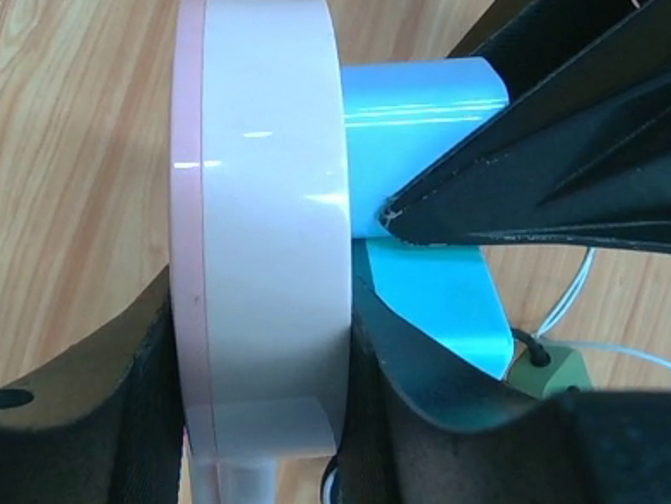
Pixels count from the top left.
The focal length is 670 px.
The depth of the spot at pixel 173,306 is 10.3cm.
From the viewpoint of this photo, the spot at pixel 252,28 is 11.1cm away.
Depth-wise, of the spot at pixel 50,400 and the spot at pixel 255,187, the nearer is the spot at pixel 50,400.
The picture puts the spot at pixel 281,189 at a depth of 10.2cm.
In the comparison between the spot at pixel 178,220 and the spot at pixel 545,222, the closer to the camera is the spot at pixel 178,220.
The distance from the spot at pixel 252,28 to the spot at pixel 545,222 is 8.8cm.
